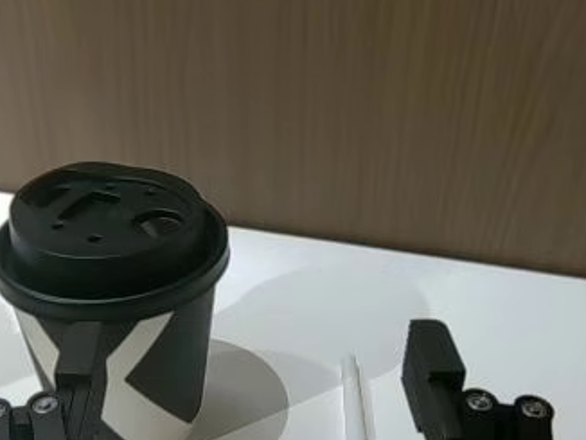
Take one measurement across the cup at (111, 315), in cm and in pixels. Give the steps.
Actual size ≈ 8.1 cm
Endpoints: (2, 295), (209, 333)
Apparent size = √((209 - 2)² + (333 - 295)²) = 210 px
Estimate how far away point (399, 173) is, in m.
0.403
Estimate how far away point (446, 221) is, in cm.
40.9
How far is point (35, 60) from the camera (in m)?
0.445
